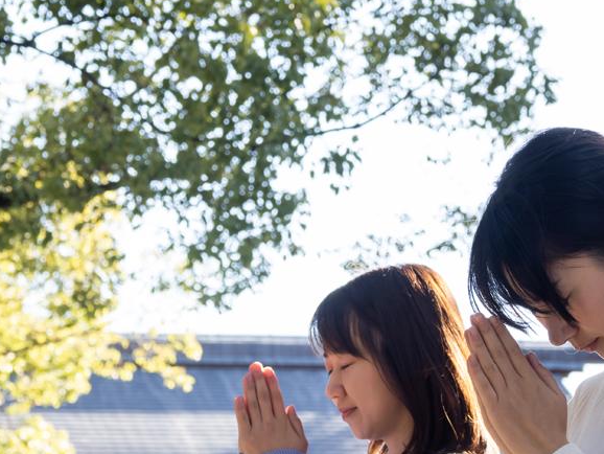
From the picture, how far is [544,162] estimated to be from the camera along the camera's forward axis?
5.41 feet

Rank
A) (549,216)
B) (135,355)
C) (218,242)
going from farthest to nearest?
(135,355) → (218,242) → (549,216)

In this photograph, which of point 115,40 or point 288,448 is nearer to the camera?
point 288,448

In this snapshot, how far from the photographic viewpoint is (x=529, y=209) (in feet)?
5.30

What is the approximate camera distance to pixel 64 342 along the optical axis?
10.2 meters

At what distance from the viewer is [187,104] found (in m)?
6.89

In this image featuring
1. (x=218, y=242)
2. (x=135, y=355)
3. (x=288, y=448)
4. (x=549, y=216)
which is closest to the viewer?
(x=549, y=216)

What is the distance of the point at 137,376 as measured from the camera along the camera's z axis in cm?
1829

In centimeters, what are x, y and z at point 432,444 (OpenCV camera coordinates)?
(20, 33, 213)

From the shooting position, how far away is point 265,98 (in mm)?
6833

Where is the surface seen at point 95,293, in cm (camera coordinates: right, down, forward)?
(-129, 42, 903)

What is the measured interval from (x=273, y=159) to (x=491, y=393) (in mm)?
5278

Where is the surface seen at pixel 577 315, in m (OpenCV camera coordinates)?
(0.31, 0.10, 1.58)

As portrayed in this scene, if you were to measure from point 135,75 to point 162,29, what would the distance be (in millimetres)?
265

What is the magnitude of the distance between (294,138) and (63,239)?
3183mm

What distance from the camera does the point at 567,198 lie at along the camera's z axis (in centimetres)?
160

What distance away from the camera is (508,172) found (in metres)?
1.68

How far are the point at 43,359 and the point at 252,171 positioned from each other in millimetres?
3821

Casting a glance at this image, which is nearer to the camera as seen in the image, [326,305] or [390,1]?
[326,305]

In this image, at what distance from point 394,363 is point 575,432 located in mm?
440

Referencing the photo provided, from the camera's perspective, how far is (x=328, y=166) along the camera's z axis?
22.1 ft

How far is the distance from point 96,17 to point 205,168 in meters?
1.02

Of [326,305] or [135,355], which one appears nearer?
[326,305]
